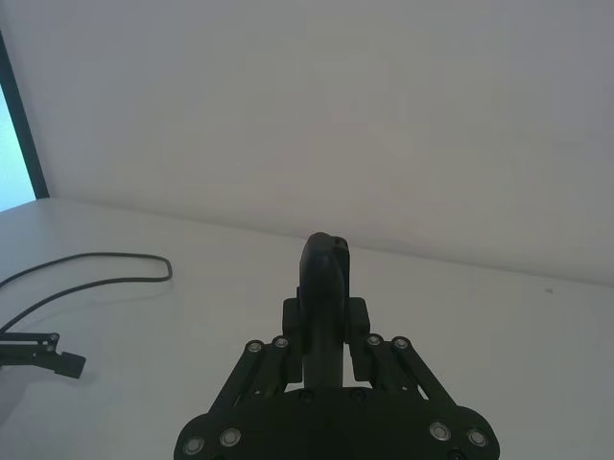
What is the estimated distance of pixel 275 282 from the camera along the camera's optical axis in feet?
1.559

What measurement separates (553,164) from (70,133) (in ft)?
2.470

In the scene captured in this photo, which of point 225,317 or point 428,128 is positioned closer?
point 225,317

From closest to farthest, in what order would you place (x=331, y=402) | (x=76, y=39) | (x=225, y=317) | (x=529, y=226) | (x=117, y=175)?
(x=331, y=402) → (x=225, y=317) → (x=529, y=226) → (x=76, y=39) → (x=117, y=175)

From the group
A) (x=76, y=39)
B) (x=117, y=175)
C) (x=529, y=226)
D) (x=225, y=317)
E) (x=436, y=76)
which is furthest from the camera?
(x=117, y=175)

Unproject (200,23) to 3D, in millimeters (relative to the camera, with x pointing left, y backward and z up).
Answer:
(149, -510, 282)

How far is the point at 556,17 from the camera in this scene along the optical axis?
405 mm

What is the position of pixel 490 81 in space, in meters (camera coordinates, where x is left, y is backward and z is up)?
(-0.218, -0.448, 0.178)

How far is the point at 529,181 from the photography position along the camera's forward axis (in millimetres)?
485

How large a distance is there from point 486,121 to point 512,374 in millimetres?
297

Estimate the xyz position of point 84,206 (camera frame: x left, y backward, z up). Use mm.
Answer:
(393, -657, 41)

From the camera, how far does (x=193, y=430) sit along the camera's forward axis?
3.92 inches

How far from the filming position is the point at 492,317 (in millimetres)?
426

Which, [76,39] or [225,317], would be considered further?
[76,39]

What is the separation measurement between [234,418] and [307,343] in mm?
56

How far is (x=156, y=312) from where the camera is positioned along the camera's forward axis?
413mm

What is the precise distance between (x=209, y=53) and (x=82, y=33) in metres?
0.212

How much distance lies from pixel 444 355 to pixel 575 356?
0.448 feet

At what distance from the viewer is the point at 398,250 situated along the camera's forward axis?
0.577m

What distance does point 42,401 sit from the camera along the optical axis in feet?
1.008

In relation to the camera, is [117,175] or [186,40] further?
[117,175]

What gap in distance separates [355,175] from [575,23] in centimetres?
30.0

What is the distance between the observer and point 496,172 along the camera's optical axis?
1.611 ft
